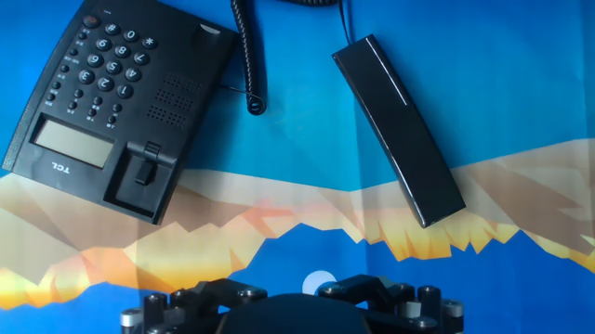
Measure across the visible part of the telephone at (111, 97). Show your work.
Physical size ≈ 14.2 cm
Endpoints: (45, 68), (195, 133)
Size in the image = √((195 − 45)² + (133 − 68)²) = 163 px
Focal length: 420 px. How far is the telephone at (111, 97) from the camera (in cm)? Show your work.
Distance = focal length × physical size / size in the image = 420 × 14.2 / 163 = 36.6 cm
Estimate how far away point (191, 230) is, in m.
0.416
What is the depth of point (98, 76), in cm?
37.5
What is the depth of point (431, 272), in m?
0.420
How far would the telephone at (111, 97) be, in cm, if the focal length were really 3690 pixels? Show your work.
Distance = focal length × physical size / size in the image = 3690 × 14.2 / 163 = 321.5 cm
